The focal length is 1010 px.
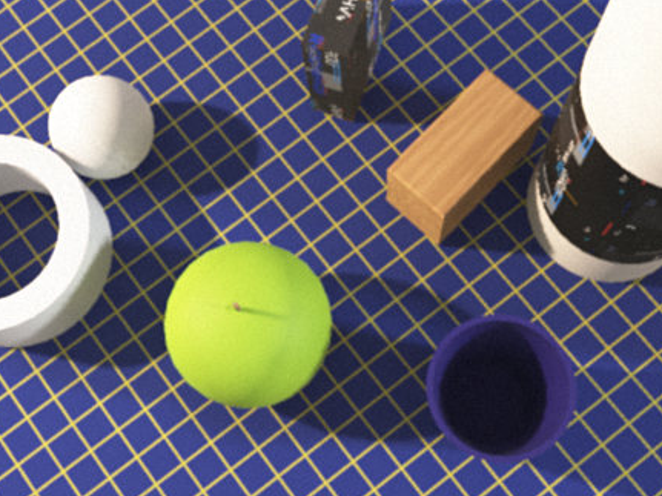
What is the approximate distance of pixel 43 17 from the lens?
606 mm

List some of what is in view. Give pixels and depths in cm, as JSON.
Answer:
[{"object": "cup", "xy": [501, 389], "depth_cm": 53.2}]

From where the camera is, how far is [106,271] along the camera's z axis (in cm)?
55.8

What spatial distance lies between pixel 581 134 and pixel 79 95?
0.264m

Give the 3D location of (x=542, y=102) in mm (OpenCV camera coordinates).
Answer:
(121, -83, 577)

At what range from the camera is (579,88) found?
41.4 centimetres

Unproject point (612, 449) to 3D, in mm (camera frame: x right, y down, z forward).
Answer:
(146, 104, 525)

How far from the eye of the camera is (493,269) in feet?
1.814

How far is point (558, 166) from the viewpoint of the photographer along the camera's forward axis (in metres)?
0.470

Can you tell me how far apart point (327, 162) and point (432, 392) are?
0.549 ft

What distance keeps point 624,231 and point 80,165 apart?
0.281 meters

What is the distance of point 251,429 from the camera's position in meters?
0.536

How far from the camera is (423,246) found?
558mm

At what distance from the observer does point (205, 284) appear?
48.2 centimetres
